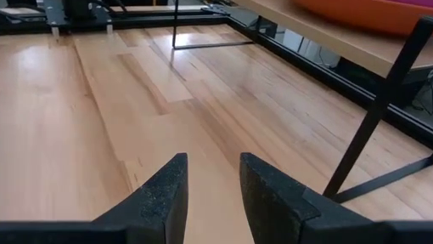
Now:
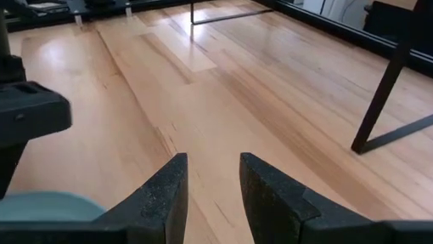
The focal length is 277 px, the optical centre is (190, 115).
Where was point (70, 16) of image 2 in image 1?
[47, 27]
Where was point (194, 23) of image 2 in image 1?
[175, 48]
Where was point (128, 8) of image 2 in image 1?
[109, 25]
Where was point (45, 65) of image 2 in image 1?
[11, 77]
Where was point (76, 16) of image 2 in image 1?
[53, 28]
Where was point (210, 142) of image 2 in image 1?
hidden
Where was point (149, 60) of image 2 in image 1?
[123, 84]
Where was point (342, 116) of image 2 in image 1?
[313, 164]
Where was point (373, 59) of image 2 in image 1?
[346, 105]
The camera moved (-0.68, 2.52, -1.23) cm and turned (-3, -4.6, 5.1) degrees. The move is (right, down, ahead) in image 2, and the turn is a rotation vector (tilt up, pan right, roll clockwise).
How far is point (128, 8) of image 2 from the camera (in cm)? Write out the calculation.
In image 1: (109, 25)
Lens distortion: small
With the camera's turn undone = (109, 25) rotated by (3, 4.6, -5.1) degrees = (123, 17)
Shift in y = 17 − 8 = 9 px, too small to triangulate
Depth by eye ≈ 60.3 cm
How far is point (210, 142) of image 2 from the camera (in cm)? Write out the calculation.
In image 1: hidden, so can't triangulate
Depth by eye ≈ 29.1 cm
